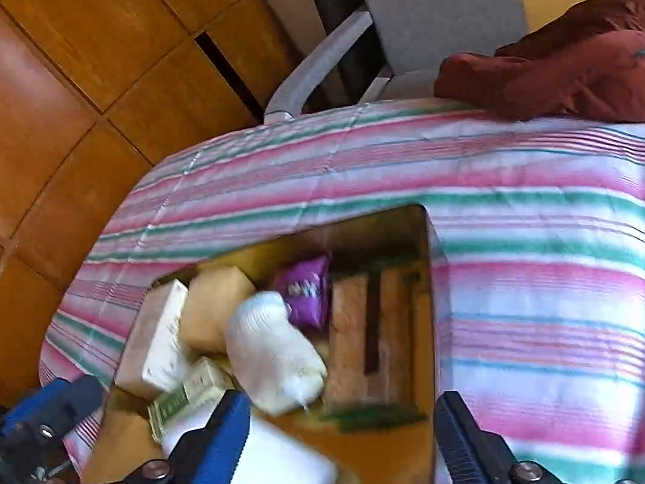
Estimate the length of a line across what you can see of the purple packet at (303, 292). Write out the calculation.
Real span ≈ 3.7 cm
Endpoints: (278, 292), (328, 292)
Apparent span = 328 − 278 = 50 px
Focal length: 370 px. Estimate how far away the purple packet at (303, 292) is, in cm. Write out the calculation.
Distance from the camera = focal length × real span ÷ apparent span = 370 × 3.7 ÷ 50 = 27.4 cm
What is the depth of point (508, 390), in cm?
18.5
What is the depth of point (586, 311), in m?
0.18
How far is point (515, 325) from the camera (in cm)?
20.1
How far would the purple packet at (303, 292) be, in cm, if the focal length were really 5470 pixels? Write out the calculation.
Distance from the camera = focal length × real span ÷ apparent span = 5470 × 3.7 ÷ 50 = 404.8 cm
